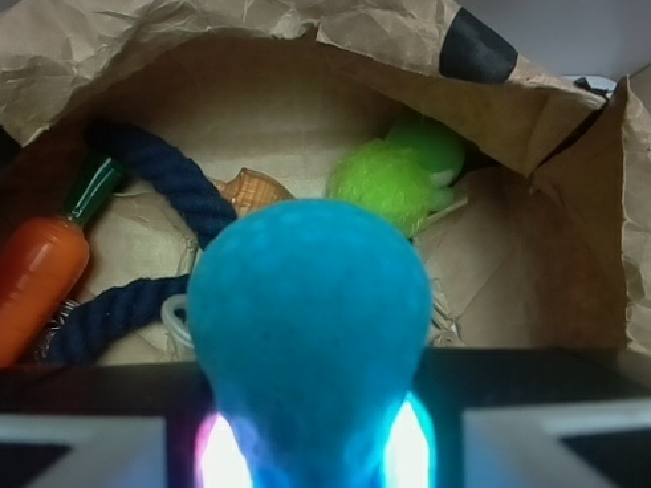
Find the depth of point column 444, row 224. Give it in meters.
0.21 meters from the camera.
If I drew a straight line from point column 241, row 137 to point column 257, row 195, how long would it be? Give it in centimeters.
3 centimeters or so.
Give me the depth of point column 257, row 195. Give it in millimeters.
Somewhere near 181 millimeters.
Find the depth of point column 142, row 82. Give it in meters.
Approximately 0.16 meters.
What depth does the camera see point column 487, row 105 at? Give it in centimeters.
Approximately 14 centimeters.
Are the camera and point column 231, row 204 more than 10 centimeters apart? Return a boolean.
True
